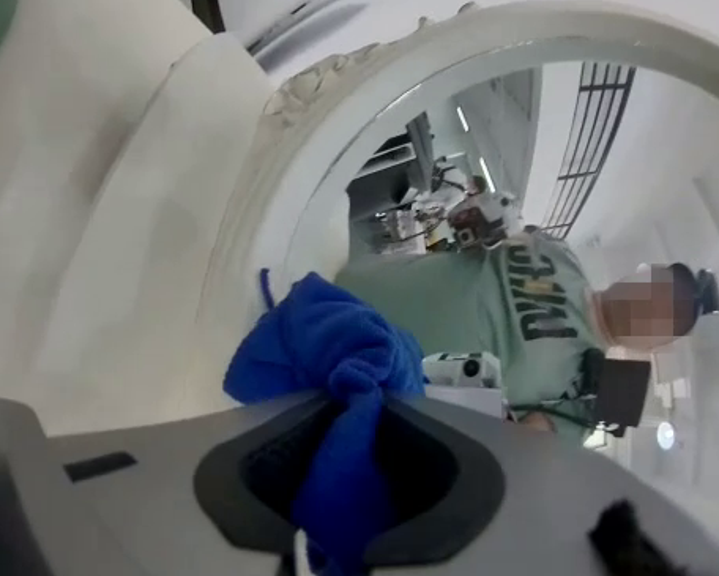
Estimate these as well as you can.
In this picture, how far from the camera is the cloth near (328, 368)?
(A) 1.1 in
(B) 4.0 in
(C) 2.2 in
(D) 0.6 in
B

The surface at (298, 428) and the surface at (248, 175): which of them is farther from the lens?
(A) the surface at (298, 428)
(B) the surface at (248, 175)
B

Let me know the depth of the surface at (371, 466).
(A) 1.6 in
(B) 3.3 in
B

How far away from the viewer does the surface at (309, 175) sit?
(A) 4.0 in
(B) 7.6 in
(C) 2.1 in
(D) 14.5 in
B

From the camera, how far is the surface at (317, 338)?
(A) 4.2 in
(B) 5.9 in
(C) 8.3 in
A

